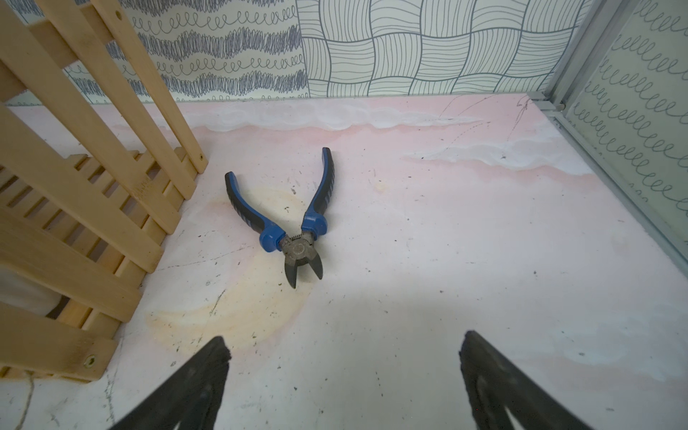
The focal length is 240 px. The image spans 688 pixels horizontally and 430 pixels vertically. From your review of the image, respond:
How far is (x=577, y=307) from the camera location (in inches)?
6.49

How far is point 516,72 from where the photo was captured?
367 mm

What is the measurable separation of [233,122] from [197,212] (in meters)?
0.158

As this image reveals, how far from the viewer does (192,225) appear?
0.231m

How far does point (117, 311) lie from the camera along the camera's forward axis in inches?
6.65

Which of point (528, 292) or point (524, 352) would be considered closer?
point (524, 352)

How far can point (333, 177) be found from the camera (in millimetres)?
241

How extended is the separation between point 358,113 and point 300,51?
5.15 inches

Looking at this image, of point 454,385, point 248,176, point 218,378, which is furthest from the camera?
point 248,176

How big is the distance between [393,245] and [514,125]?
0.234m

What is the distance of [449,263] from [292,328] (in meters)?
0.128

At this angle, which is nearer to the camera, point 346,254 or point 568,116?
point 346,254

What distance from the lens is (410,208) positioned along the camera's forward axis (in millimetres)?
227

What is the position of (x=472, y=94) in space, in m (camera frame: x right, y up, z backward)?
(0.215, 0.177, -0.391)

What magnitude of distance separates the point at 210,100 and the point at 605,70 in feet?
1.932

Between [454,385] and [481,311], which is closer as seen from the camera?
[454,385]

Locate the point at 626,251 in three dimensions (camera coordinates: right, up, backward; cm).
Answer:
(22.4, -3.0, -18.8)

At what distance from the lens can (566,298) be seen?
16.9cm

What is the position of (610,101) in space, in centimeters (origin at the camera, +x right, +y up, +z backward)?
(34.9, 13.1, -31.0)

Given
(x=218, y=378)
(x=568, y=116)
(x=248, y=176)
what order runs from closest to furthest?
1. (x=218, y=378)
2. (x=248, y=176)
3. (x=568, y=116)

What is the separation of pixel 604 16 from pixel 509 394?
0.458 metres

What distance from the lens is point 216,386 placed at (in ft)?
0.276

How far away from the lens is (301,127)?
327 mm
